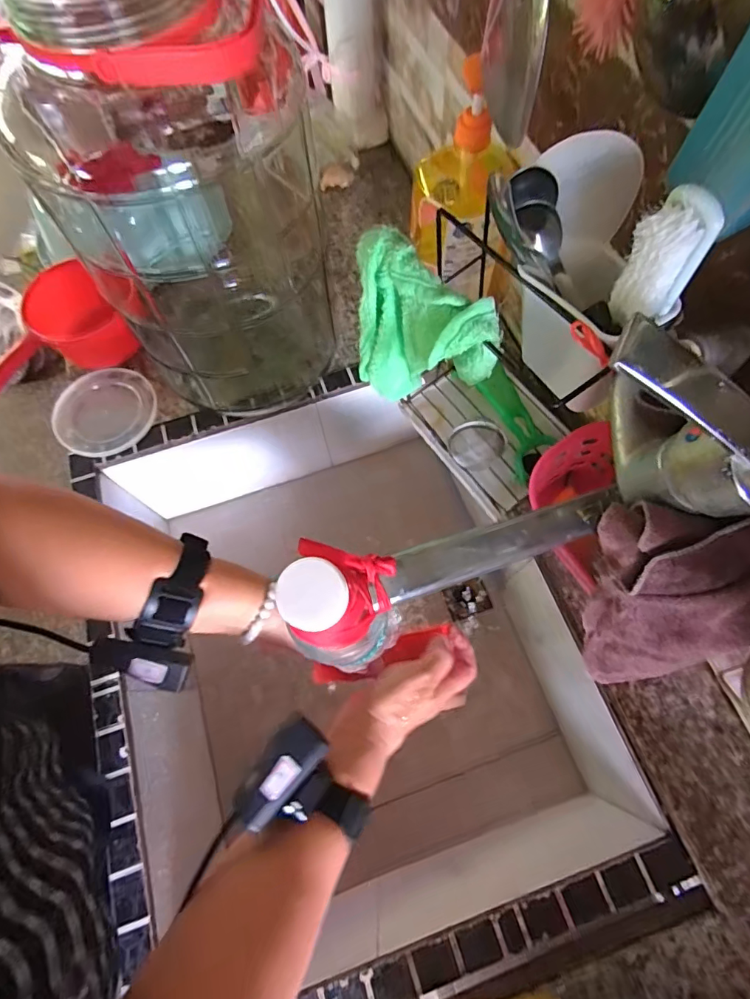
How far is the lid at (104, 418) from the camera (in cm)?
63.5
